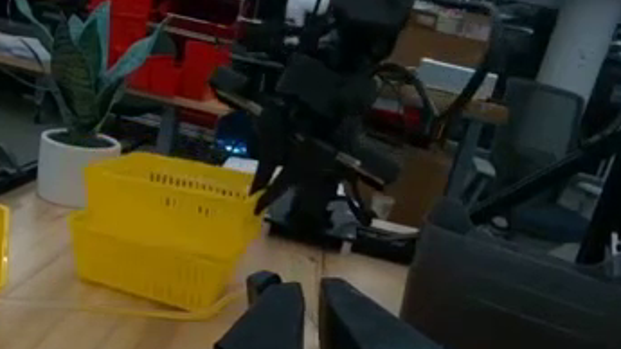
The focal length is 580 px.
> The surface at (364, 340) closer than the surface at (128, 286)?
Yes.
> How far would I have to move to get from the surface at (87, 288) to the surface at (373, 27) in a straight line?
Close to 319 millimetres.
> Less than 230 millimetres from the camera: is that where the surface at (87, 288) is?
No.
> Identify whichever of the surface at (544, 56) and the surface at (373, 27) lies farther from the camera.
The more distant is the surface at (544, 56).
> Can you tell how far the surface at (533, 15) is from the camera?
Close to 4617 millimetres.
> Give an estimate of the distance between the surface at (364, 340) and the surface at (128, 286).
Somewhere around 452 millimetres.
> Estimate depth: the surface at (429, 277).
I'd say 486 millimetres.
